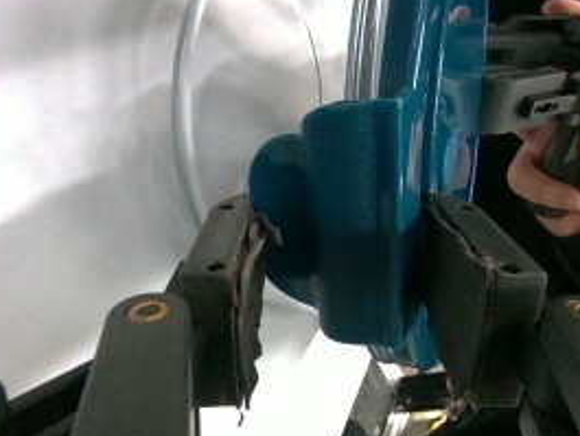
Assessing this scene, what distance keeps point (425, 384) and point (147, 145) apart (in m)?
1.450

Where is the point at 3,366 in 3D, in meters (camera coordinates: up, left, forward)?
(-0.033, 0.063, 0.105)

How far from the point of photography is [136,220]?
14.4 cm

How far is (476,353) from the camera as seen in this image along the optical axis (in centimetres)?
7.6

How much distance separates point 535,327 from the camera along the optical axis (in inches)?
2.77

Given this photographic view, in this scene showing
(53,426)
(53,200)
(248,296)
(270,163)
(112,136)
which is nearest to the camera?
(53,426)

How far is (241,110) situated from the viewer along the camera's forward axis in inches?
7.73

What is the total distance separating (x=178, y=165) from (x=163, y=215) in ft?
0.068

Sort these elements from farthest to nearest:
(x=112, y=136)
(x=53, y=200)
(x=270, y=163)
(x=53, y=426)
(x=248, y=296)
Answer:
(x=112, y=136), (x=53, y=200), (x=270, y=163), (x=248, y=296), (x=53, y=426)

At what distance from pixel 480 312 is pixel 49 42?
135 mm

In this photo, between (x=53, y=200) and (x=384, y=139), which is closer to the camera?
(x=384, y=139)

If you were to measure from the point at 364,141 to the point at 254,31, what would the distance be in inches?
6.07

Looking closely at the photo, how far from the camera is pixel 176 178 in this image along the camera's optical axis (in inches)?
6.34

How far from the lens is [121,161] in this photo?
0.145 metres

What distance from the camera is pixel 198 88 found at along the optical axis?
178mm

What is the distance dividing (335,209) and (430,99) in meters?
0.033

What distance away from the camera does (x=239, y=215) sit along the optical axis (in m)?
0.098

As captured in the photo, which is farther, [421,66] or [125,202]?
[125,202]

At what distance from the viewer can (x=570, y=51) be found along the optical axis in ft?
0.788

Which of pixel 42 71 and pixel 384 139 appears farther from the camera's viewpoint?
pixel 42 71

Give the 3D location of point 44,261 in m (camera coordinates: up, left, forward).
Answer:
(-0.011, 0.061, 0.119)

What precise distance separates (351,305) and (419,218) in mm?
23

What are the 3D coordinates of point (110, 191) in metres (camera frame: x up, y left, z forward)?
(0.008, 0.052, 0.140)
